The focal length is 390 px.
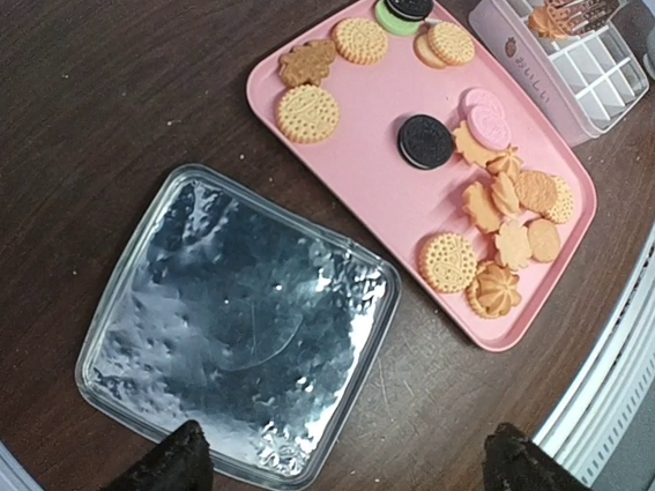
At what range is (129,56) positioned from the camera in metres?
0.27

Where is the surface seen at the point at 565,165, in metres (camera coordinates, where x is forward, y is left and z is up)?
(0.340, -0.242, 0.082)

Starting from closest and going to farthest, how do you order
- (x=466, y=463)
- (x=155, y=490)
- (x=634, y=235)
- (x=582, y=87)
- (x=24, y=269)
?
(x=155, y=490), (x=24, y=269), (x=466, y=463), (x=582, y=87), (x=634, y=235)

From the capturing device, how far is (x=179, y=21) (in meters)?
0.28

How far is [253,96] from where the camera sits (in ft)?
0.91

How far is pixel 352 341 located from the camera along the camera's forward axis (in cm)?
27.4

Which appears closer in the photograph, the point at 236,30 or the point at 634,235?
the point at 236,30

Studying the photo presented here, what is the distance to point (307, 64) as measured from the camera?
0.930 feet

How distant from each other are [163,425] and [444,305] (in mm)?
223

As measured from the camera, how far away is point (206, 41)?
283mm

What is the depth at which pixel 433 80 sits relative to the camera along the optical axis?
0.32 metres

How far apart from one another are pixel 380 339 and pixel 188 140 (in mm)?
204

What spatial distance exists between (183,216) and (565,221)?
0.33 m

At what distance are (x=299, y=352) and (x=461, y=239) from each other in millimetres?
149

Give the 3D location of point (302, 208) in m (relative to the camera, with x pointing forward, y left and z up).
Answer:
(0.282, 0.018, 0.027)

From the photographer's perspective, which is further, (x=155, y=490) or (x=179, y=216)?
(x=179, y=216)

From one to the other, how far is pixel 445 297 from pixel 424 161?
108 millimetres

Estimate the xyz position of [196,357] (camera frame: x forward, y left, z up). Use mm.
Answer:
(250, 90, -76)

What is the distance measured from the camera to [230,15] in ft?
0.95

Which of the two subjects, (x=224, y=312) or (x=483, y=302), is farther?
(x=483, y=302)

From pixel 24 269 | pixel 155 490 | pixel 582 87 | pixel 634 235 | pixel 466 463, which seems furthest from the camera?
pixel 634 235

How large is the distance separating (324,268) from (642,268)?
386mm

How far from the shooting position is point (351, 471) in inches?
10.31
